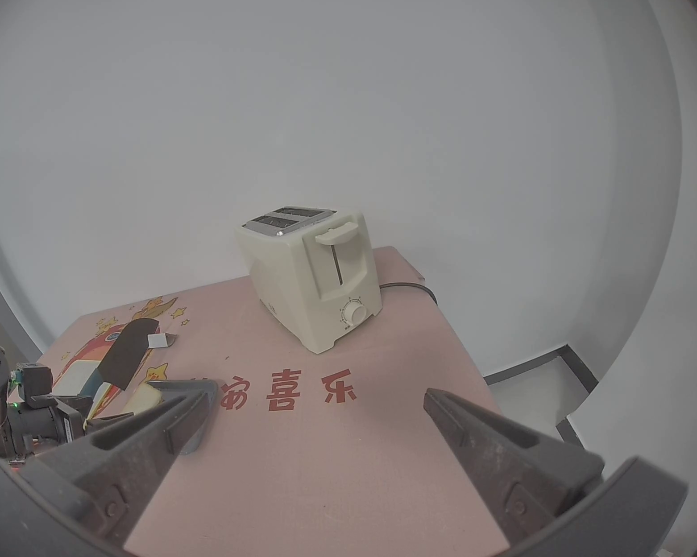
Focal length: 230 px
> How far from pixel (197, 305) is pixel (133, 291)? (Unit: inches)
12.4 inches
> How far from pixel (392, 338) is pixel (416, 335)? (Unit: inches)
1.3 inches
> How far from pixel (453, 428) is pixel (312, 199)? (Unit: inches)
19.0 inches
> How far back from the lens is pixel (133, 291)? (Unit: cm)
54.0 centimeters
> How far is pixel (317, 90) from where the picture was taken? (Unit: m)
0.379 meters
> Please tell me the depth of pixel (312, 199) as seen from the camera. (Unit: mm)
485 millimeters
